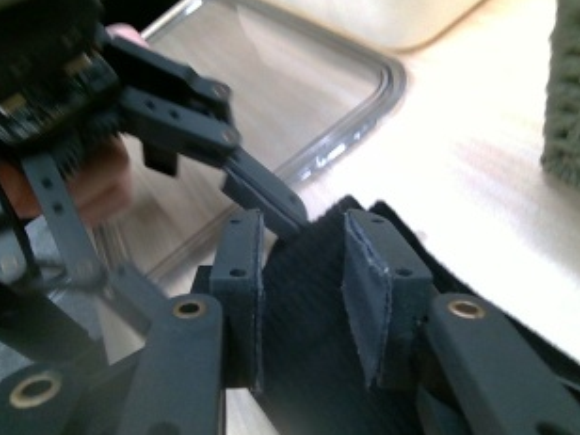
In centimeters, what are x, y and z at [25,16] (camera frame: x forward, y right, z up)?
(12.4, -8.4, 6.4)

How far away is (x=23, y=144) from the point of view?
0.137 m

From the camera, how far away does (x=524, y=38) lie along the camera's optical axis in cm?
20.5

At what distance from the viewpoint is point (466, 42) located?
0.722 ft

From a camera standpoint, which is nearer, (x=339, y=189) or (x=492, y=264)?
(x=492, y=264)

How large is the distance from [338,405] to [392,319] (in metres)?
0.039

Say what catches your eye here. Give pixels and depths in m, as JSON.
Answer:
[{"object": "sock", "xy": [306, 304], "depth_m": 0.136}]

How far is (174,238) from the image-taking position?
9.00 inches

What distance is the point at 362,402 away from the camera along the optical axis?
101mm

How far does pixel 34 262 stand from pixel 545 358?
13.8 cm

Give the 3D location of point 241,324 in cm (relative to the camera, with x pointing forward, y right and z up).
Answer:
(7.6, -0.9, -2.0)

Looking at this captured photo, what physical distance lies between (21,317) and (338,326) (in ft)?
1.273

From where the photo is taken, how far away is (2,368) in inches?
47.32

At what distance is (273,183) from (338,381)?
8.1 centimetres

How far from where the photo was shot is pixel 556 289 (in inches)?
5.46

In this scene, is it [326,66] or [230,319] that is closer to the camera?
[230,319]

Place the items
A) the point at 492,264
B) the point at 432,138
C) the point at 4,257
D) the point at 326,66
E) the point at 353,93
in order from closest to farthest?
the point at 4,257 → the point at 492,264 → the point at 432,138 → the point at 353,93 → the point at 326,66

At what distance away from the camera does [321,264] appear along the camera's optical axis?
148 mm
